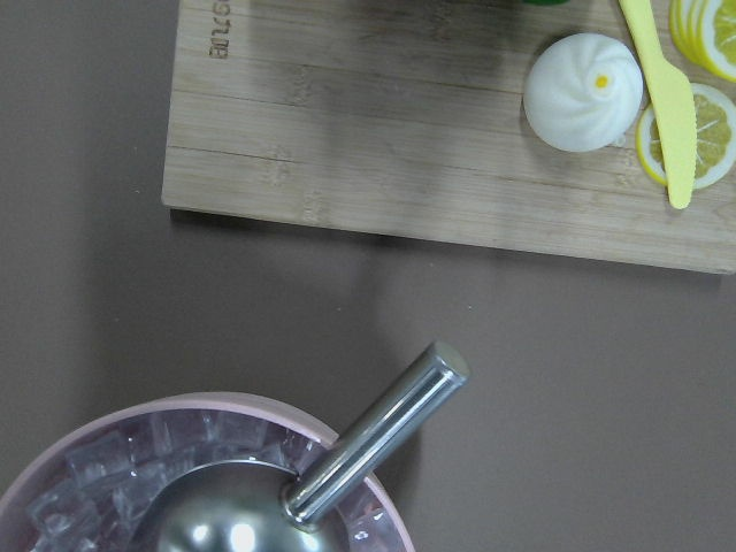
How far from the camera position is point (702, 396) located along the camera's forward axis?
32.5cm

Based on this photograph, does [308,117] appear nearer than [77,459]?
No

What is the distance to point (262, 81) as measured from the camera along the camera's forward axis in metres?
0.293

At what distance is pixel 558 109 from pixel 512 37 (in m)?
0.054

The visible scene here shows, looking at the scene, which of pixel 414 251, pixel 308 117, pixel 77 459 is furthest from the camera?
pixel 414 251

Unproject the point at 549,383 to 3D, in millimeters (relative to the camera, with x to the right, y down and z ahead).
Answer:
(109, 67, 324)

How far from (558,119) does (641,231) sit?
86 millimetres

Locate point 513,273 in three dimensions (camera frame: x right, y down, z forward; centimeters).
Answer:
(8.6, -0.1, 31.8)

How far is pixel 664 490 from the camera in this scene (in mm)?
330

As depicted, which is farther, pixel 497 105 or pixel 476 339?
pixel 476 339

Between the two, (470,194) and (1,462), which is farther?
(1,462)

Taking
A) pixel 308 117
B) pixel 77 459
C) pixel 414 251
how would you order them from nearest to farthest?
1. pixel 77 459
2. pixel 308 117
3. pixel 414 251

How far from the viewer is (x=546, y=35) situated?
11.54 inches

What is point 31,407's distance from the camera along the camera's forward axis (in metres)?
0.324

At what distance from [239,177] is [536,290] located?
18.5 cm

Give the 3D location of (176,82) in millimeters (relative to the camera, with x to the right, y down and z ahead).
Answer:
(-106, -106, 293)

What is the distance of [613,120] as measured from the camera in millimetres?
269

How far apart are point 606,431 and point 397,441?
0.615 feet

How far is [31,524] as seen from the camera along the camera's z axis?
0.804 feet

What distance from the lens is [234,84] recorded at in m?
0.293

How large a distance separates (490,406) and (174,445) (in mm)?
183

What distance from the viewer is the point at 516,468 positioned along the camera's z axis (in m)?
0.329

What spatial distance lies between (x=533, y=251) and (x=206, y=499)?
21.1cm
